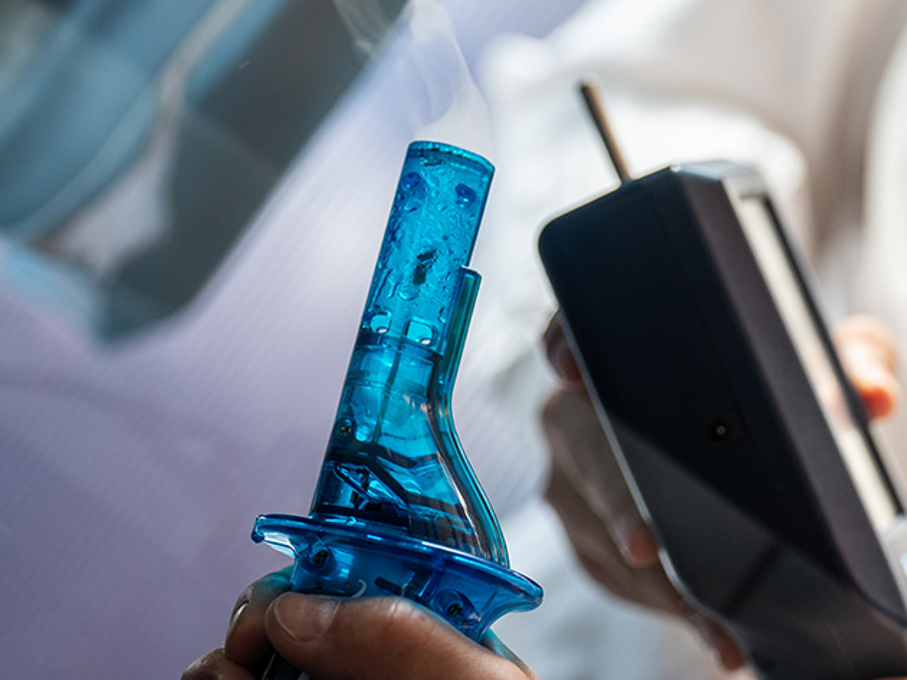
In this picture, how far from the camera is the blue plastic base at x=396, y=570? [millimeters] The camera is 312 mm from the blue plastic base at x=396, y=570.
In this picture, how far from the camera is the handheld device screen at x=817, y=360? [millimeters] The camera is 543 mm from the handheld device screen at x=817, y=360.
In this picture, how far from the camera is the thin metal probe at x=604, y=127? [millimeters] The camera is 465 mm from the thin metal probe at x=604, y=127.
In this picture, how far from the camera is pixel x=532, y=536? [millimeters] The camera is 690 mm from pixel x=532, y=536.
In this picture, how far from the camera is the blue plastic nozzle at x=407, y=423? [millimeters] The camera is 326 mm from the blue plastic nozzle at x=407, y=423.
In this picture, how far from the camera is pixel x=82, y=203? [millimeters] The camera is 388 mm from pixel x=82, y=203.
